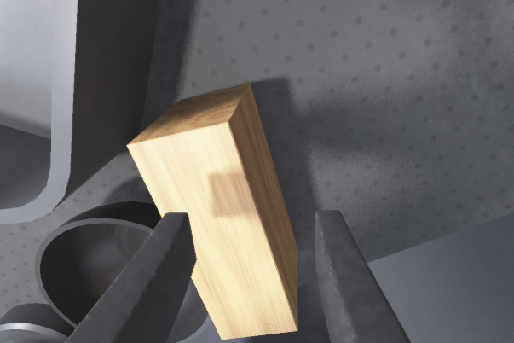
Prompt: quick check: the bowl at pixel 100,261 left or right of the tool tip
A) left B) right
Response: A)

Prompt: quick check: the spot at 190,289 left or right of the tool tip
A) right B) left
Response: B)

Prompt: quick check: the block at pixel 226,208 left or right of the tool tip
A) right B) left
Response: B)

